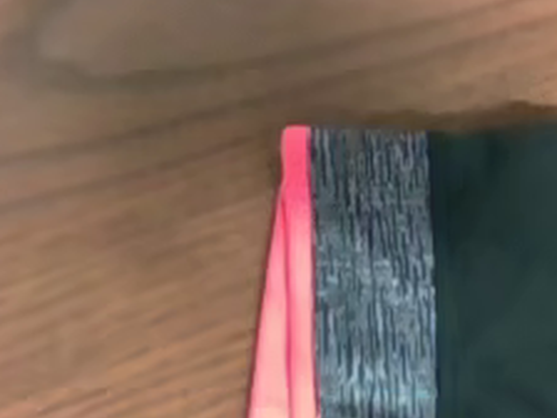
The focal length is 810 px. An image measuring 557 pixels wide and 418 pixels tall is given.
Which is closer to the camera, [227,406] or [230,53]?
[227,406]

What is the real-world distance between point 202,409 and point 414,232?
86mm

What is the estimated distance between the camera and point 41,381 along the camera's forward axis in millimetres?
269

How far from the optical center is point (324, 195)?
0.266 meters

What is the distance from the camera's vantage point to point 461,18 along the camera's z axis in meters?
0.279

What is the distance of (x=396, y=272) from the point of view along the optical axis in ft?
0.850

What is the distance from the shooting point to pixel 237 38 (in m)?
0.287

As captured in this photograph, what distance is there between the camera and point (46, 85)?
0.291 metres

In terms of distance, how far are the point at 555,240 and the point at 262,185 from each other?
0.099 m

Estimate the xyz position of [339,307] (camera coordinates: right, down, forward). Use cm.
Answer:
(2.0, 3.1, 25.8)

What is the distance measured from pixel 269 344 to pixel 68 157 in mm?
92

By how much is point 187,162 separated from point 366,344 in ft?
0.278

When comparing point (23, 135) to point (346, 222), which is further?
point (23, 135)

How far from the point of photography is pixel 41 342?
271 millimetres

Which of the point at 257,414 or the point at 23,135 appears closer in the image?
the point at 257,414

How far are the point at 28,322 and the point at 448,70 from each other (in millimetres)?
159

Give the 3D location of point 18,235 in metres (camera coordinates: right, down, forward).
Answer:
(-0.082, 0.008, 0.280)

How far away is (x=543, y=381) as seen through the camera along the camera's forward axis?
0.247m

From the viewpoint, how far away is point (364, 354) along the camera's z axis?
0.255 metres

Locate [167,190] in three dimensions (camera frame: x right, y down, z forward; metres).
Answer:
(-0.035, -0.006, 0.278)

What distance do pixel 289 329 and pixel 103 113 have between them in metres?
0.097
